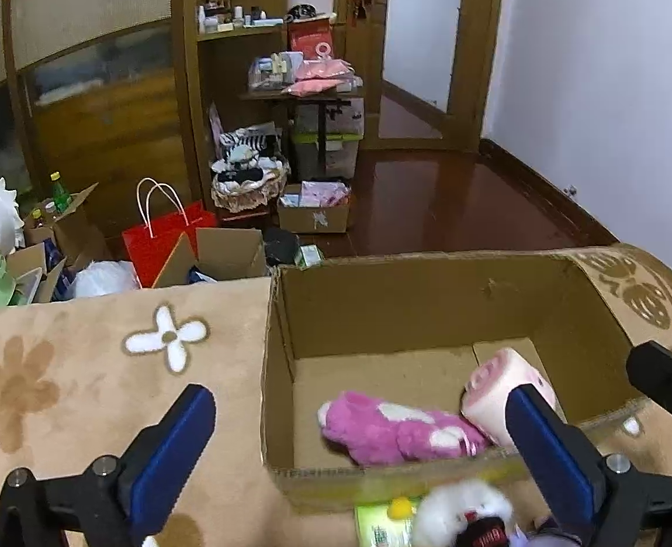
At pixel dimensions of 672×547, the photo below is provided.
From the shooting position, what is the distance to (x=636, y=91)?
0.87 meters

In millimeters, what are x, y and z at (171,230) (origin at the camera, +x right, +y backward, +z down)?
(-382, -773, -102)

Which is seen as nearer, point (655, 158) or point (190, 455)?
point (190, 455)

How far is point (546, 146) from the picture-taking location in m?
1.48

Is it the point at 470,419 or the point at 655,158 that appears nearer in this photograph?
the point at 470,419

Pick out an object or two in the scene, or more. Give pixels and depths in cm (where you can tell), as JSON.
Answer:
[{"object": "pink plush toy", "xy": [395, 428], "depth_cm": 21.2}, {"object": "open cardboard box", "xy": [425, 285], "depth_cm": 26.3}, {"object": "green packet", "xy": [384, 536], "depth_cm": 17.6}, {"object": "pink-and-white roll plush", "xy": [506, 387]}]

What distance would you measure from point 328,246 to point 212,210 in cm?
44.1

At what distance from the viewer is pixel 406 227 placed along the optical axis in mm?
1341

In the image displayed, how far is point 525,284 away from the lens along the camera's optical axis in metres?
0.27

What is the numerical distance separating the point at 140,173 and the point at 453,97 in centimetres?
160.9

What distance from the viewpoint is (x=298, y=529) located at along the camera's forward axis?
0.20 m

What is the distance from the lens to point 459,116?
72.40 inches

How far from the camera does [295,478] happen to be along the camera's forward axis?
0.14 meters

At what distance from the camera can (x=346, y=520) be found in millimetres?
208

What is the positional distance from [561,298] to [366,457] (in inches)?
8.27

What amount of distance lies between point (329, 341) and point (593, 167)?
151.1cm

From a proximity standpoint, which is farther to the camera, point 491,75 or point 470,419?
point 491,75

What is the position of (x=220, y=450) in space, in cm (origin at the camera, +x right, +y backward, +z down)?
(-9.3, -24.9, 13.7)
